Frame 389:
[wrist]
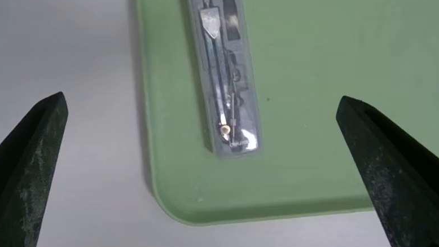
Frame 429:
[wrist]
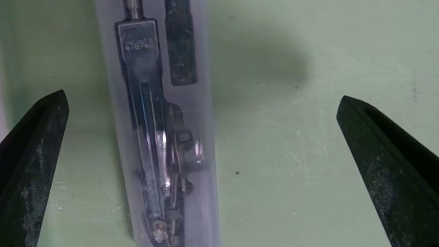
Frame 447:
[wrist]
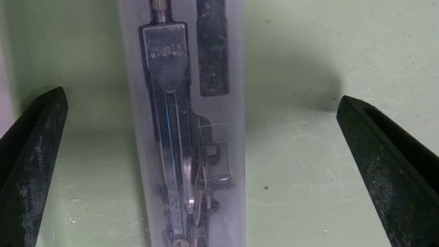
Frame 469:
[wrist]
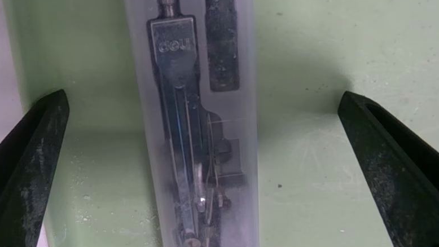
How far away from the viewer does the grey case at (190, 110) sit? 11.5 cm
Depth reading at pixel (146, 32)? 10.5 cm
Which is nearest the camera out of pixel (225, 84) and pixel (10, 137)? pixel (10, 137)
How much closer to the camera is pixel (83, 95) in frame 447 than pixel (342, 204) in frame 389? 16.8 cm
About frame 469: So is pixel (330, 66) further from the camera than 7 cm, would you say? yep
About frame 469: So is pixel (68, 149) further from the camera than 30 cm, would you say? nope
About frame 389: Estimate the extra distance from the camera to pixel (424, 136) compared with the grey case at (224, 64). 4.3 cm
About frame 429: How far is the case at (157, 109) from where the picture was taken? 13.0 cm
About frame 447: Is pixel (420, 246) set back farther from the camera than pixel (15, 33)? nope
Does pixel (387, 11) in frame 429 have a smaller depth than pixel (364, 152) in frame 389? nope
